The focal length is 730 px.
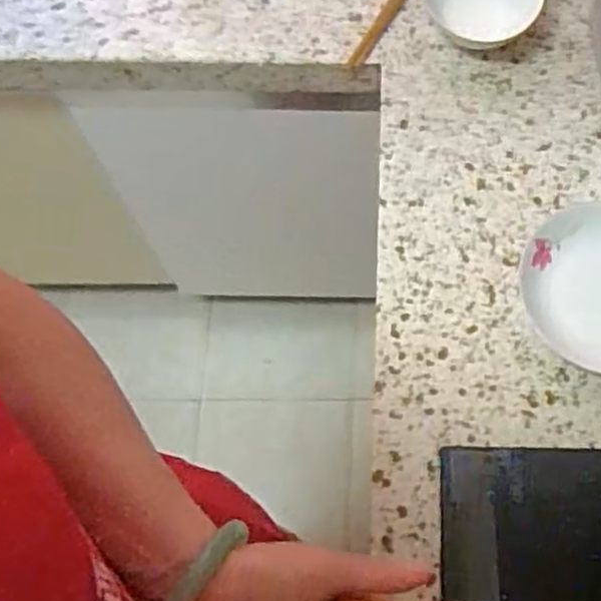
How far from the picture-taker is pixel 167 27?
82.7cm

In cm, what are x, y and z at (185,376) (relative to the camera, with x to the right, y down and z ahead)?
(-21.5, 14.5, 148.0)

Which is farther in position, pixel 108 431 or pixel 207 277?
pixel 207 277

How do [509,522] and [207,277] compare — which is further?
[207,277]

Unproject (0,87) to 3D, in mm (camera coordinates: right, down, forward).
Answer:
(-342, -249, 896)

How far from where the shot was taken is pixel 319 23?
0.816m

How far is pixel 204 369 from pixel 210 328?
8.6cm

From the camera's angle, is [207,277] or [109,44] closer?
[109,44]

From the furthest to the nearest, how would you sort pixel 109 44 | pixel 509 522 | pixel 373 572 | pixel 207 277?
pixel 207 277 → pixel 109 44 → pixel 509 522 → pixel 373 572

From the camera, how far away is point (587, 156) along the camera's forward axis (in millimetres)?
719

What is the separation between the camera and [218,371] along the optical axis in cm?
148.6

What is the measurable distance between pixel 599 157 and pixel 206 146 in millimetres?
598

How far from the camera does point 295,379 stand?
4.837ft

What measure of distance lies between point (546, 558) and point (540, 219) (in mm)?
314

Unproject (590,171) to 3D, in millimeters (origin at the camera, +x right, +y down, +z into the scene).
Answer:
(298, -132, 713)

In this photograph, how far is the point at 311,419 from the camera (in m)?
1.443

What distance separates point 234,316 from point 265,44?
794 millimetres

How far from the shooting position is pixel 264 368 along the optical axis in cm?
148.8

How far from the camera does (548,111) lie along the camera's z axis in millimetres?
743

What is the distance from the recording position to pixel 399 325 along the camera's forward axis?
0.674 m

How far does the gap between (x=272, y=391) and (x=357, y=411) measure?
0.172m

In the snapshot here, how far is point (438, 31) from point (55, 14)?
428 millimetres

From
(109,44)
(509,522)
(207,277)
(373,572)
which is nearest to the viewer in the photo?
(373,572)
